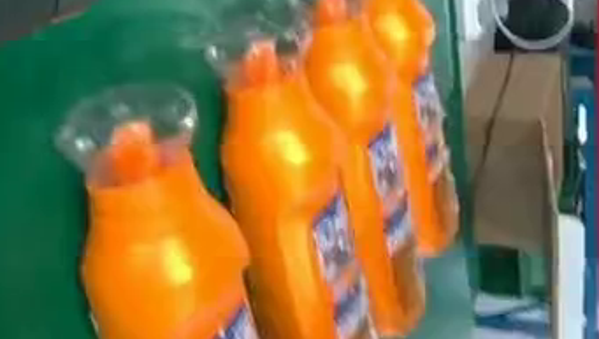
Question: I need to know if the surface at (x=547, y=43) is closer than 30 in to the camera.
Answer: no

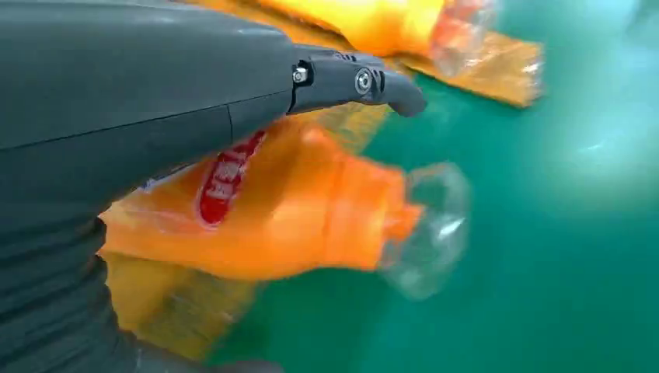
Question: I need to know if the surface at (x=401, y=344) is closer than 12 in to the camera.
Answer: yes

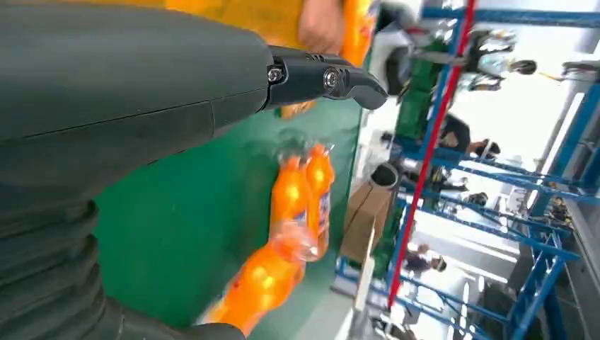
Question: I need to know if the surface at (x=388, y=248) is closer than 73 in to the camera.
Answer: no

